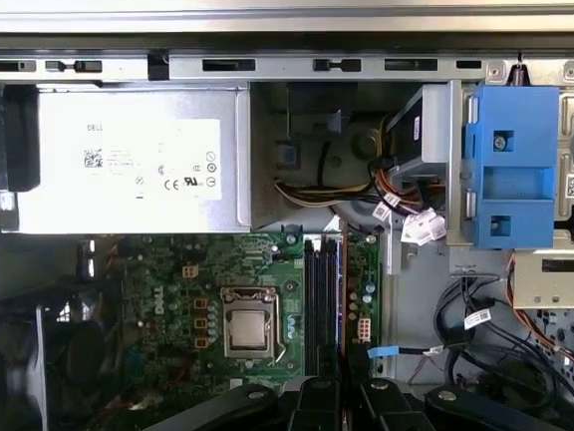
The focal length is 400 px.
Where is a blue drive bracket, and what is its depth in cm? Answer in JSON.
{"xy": [510, 152], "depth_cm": 19.7}
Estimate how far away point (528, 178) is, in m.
0.20
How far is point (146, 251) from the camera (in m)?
0.36
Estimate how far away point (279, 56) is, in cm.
19.8
